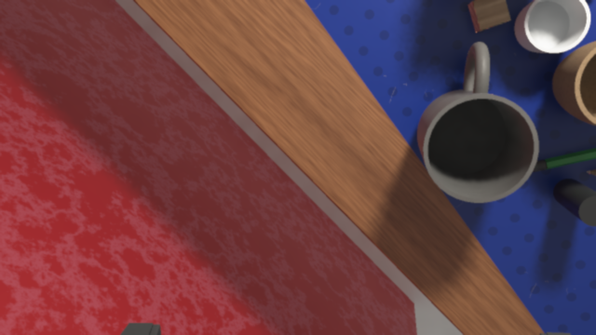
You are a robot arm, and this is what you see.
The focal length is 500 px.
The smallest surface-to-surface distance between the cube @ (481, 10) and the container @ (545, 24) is 0.7 cm.
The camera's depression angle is 75°.
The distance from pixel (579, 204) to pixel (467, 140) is 10.0 cm.
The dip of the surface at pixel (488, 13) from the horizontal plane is 0°.
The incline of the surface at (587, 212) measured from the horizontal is 0°.
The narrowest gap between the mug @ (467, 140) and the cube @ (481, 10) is 1.8 cm.
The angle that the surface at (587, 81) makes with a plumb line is 90°.
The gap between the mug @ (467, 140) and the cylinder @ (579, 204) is 5.2 cm.
